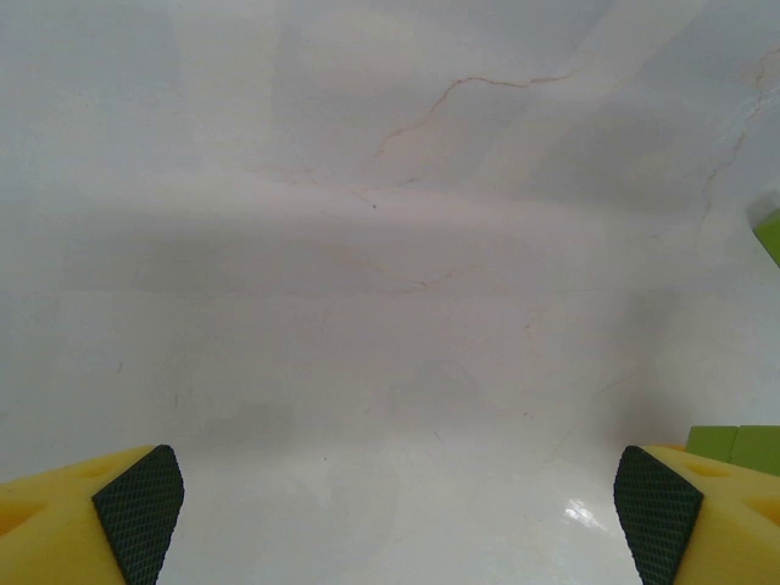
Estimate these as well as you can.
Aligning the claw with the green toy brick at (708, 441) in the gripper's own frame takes 11.9 centimetres right and 5.8 centimetres down.
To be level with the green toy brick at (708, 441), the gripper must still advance 7.0 centimetres.
